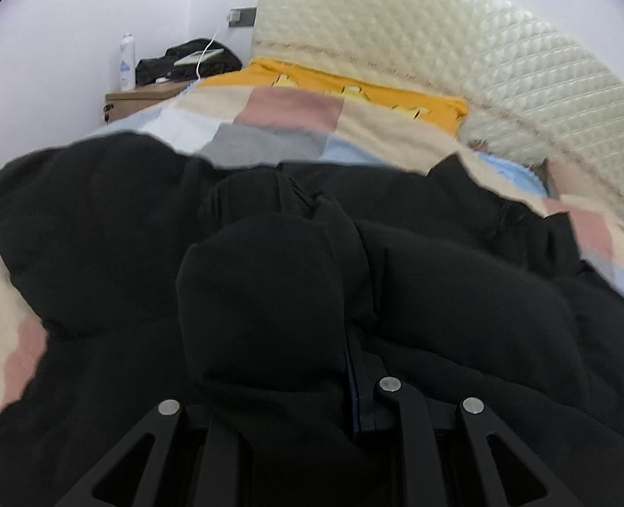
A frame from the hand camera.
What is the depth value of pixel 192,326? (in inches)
2.9
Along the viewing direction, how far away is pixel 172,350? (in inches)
4.3
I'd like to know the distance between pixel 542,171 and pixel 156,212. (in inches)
32.7
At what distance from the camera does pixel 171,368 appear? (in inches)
4.1
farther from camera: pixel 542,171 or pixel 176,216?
pixel 542,171
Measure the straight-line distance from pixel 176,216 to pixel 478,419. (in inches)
7.2
